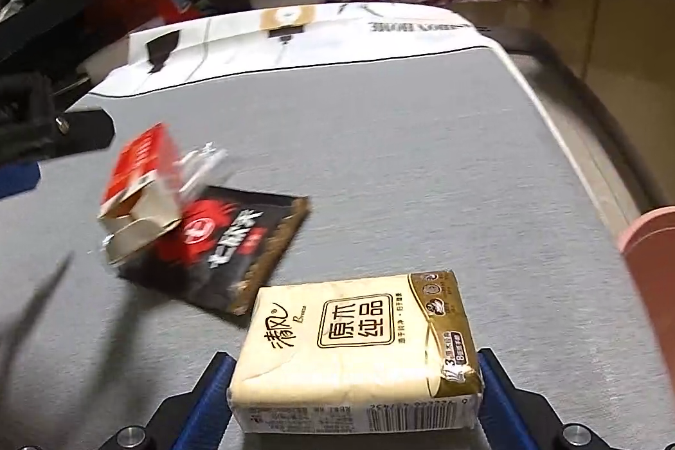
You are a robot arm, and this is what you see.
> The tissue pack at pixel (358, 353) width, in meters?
0.07
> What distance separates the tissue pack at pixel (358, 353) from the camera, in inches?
4
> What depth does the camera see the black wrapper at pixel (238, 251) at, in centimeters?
17
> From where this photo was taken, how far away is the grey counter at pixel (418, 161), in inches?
8
